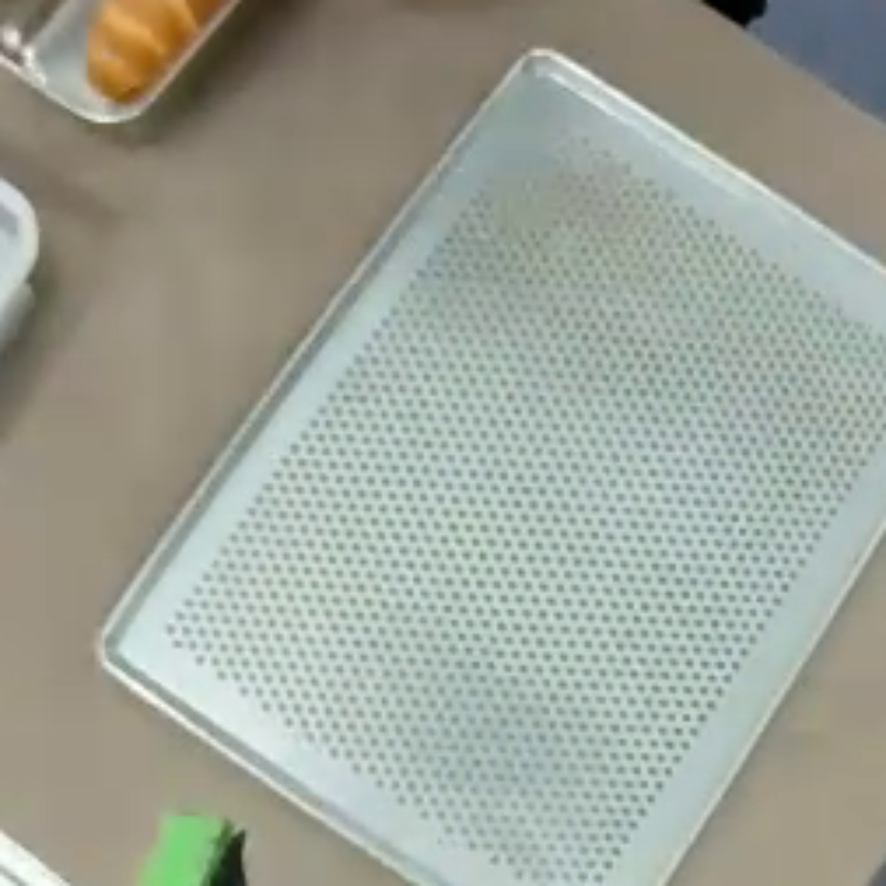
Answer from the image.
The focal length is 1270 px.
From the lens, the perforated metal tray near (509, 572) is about 0.647 m away.
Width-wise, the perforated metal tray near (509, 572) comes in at 0.307 m.
